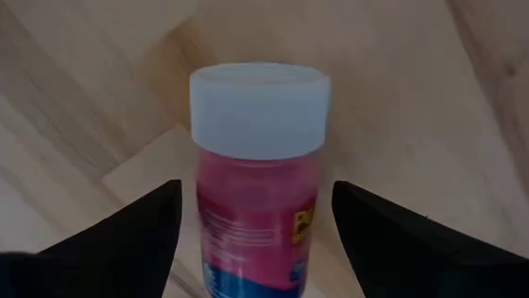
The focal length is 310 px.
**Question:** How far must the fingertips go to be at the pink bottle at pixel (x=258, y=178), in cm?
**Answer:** 2.6 cm

